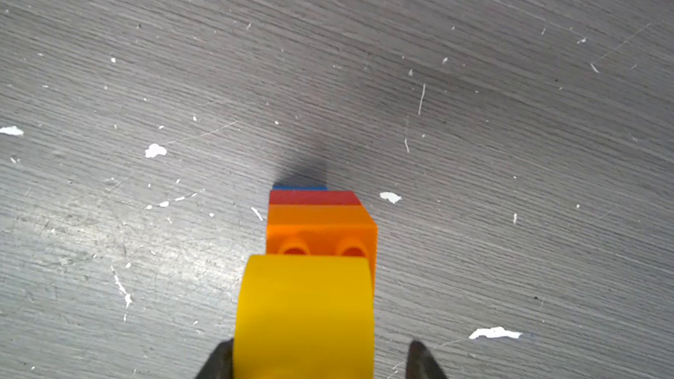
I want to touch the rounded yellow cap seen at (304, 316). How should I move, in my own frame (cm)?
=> left by 0.6 centimeters, up by 2.1 centimeters, back by 0.6 centimeters
